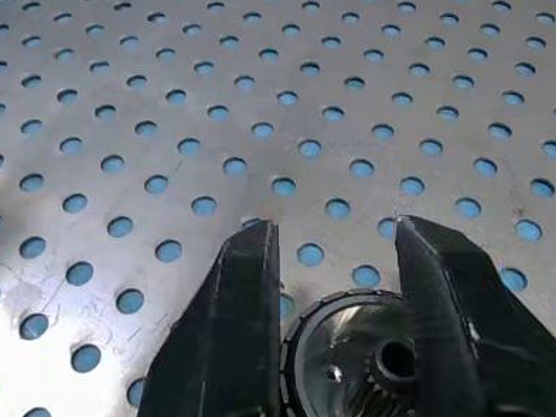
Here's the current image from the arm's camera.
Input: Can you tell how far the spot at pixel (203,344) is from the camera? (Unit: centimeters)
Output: Roughly 6.8 cm.
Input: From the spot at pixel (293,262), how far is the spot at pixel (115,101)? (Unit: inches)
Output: Roughly 3.1 in.
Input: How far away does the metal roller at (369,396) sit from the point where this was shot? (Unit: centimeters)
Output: Roughly 8.2 cm.
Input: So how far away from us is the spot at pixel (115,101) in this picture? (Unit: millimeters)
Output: Roughly 171 mm.
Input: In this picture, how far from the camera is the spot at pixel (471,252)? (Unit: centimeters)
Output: Roughly 8.4 cm.
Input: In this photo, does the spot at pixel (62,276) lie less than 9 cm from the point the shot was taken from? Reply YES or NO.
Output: NO.
